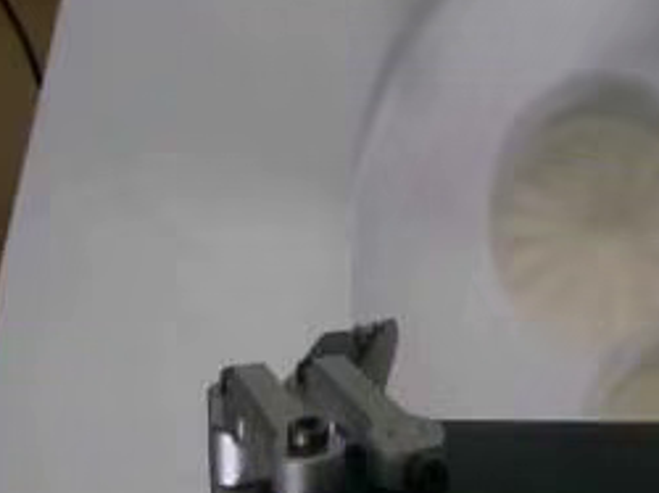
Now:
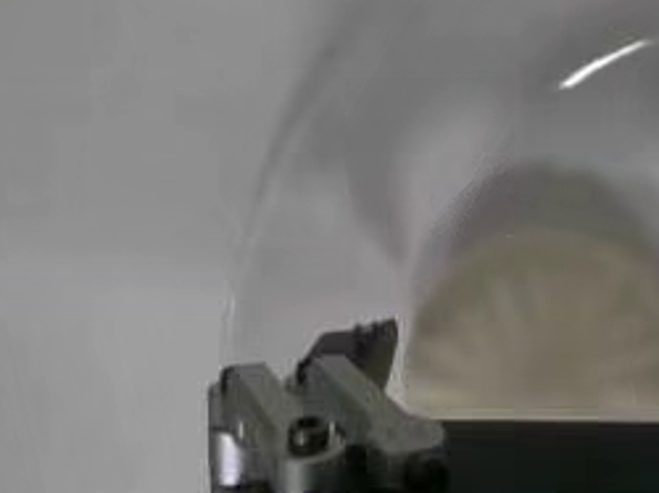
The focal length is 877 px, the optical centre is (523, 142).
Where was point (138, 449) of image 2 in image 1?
[257, 267]
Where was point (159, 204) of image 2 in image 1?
[294, 76]
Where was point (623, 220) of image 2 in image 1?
out of view
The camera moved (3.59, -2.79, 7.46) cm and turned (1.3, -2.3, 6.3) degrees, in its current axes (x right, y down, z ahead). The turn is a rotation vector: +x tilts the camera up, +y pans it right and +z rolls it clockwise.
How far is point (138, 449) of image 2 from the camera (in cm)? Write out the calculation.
Same point in image 1: (257, 267)
Lens distortion: small
Corrected for the turn = (257, 267) rotated by (-1.3, 2.3, -6.3) degrees = (310, 312)
Shift in x = 310 - 138 = 172 px
Pixels from centre = 310 - 523 = -213 px
Depth = (focal length × move right - pixels from centre × move ahead) / shift = (877 × 3.59 - (-213) × 7.46) / 172 = (3148.43 - (-1588.98)) / 172 = 4737.41 / 172 = 27.5 cm
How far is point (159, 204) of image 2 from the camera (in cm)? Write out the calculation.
Same point in image 1: (294, 76)
Lens distortion: small
Corrected for the turn = (294, 76) rotated by (-1.3, 2.3, -6.3) degrees = (327, 120)
Shift in x = 327 - 159 = 168 px
Pixels from centre = 327 - 523 = -196 px
Depth = (focal length × move right - pixels from centre × move ahead) / shift = (877 × 3.59 - (-196) × 7.46) / 168 = (3148.43 - (-1462.16)) / 168 = 4610.59 / 168 = 27.4 cm
